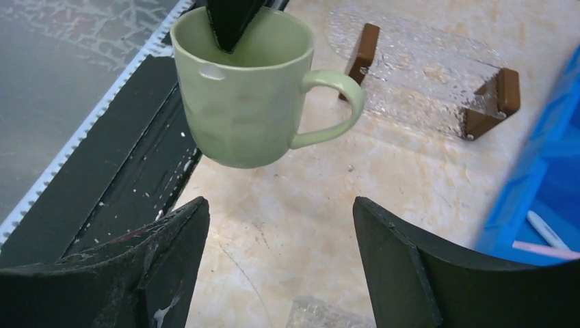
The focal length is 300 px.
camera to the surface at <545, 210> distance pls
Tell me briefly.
36.0 centimeters.
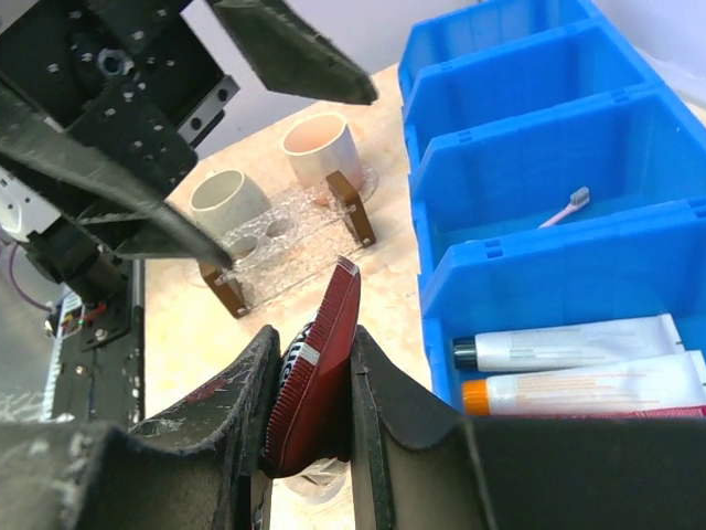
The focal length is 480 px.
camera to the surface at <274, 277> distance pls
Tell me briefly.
56.6 centimeters.
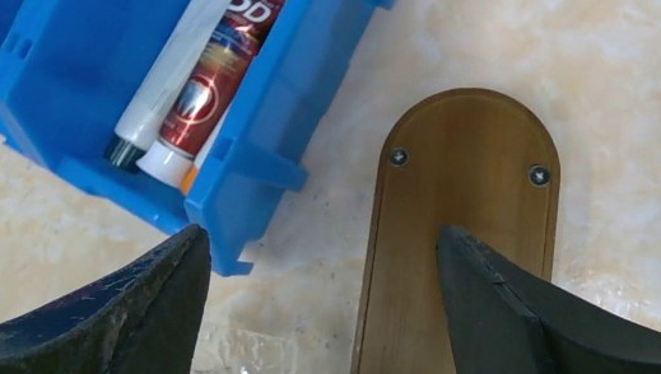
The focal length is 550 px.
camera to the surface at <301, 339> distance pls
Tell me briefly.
35.3 centimeters.
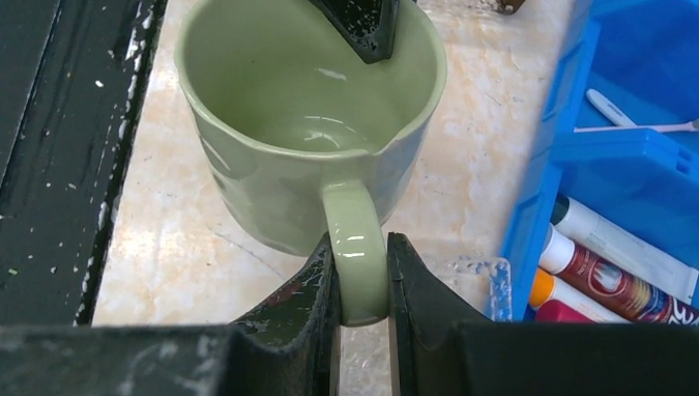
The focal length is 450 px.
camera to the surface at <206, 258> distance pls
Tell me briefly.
32.0 centimeters.
